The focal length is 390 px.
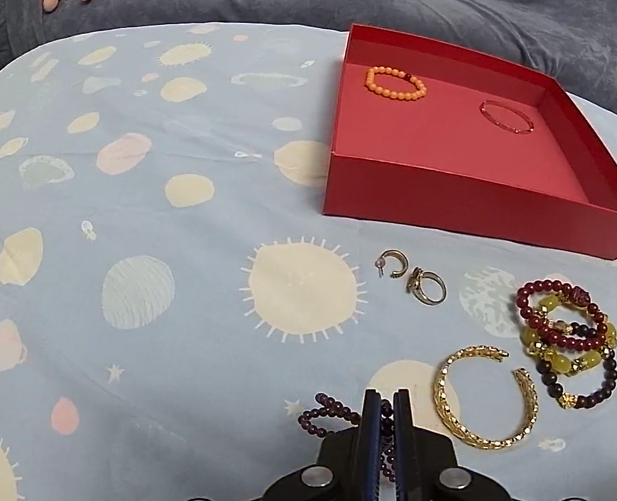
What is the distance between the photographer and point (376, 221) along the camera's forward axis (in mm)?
248

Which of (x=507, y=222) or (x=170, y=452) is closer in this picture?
(x=170, y=452)

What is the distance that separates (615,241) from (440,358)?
6.95 inches

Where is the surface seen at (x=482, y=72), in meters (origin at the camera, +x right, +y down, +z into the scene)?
(0.181, -0.204, 0.374)

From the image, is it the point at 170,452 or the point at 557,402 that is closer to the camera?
the point at 170,452

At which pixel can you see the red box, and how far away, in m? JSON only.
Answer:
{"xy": [487, 197], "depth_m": 0.218}

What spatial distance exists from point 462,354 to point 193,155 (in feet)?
0.751

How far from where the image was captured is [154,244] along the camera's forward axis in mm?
227

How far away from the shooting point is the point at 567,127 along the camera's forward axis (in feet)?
1.084

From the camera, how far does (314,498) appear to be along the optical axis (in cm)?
6.4

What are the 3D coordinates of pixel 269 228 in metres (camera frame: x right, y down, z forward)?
(-0.024, -0.014, 0.240)

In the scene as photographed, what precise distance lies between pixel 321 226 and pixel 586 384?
0.192 meters

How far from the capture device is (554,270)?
0.769 feet

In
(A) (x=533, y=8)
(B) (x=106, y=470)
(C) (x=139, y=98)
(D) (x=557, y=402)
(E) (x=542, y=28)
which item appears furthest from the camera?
(A) (x=533, y=8)

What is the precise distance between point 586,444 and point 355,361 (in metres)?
0.142

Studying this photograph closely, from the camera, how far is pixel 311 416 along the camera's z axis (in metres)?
0.166

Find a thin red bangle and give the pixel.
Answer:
[506, 114]

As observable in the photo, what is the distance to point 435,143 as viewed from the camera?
0.311 m

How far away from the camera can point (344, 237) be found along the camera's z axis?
238 millimetres
